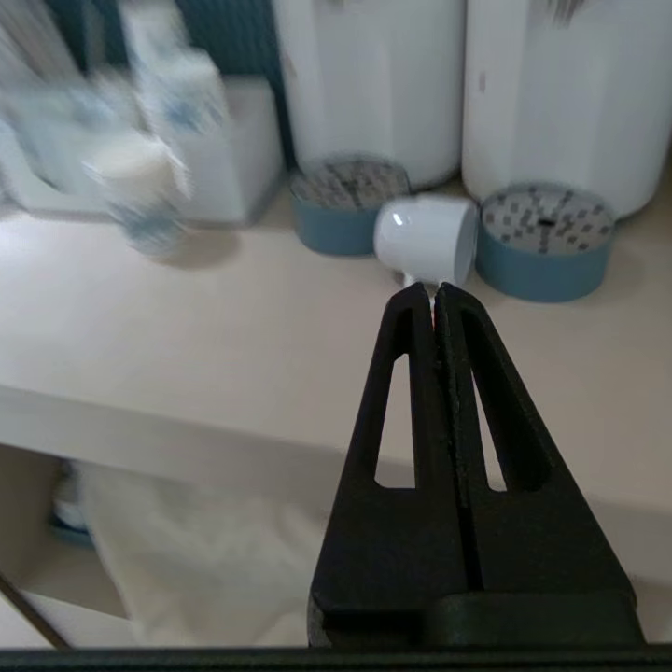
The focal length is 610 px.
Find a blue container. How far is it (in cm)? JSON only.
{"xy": [548, 225], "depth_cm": 52.8}
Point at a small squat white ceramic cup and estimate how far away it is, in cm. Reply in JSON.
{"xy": [427, 225], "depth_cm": 50.1}
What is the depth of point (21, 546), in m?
0.866
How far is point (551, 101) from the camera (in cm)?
52.0
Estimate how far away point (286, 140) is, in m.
0.721
